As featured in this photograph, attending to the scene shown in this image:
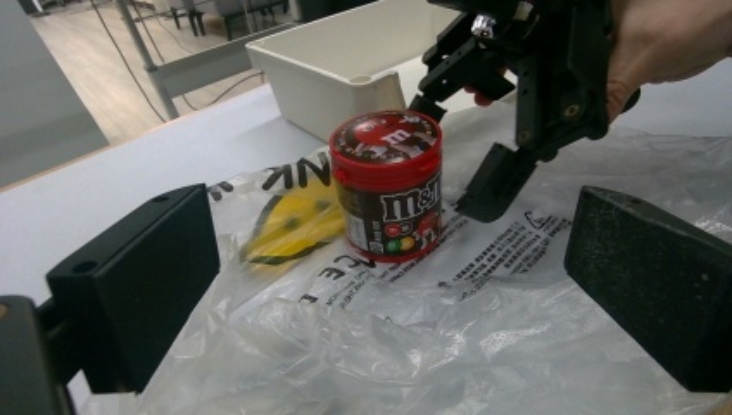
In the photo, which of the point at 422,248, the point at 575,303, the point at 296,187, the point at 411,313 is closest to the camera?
the point at 575,303

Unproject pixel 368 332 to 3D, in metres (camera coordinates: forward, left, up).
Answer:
(0.158, -0.001, -0.052)

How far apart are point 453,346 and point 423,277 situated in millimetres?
77

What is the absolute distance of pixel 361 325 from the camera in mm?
162

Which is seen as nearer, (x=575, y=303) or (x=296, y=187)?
(x=575, y=303)

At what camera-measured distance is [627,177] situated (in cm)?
23.6

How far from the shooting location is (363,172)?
19.6 cm

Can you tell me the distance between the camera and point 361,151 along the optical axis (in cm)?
20.1

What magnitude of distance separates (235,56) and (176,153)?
1.321 meters

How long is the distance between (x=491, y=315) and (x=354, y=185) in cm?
9.4

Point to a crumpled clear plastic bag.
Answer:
[432, 331]

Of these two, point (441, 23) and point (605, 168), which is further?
point (441, 23)

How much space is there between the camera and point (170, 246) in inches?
3.07

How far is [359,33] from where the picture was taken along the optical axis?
45.1 centimetres

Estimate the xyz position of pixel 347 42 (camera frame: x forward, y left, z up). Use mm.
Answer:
(444, 22, 196)

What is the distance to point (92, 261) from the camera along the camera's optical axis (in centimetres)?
6.3

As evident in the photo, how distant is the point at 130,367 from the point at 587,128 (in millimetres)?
181

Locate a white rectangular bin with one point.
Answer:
[346, 71]

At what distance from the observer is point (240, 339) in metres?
0.160
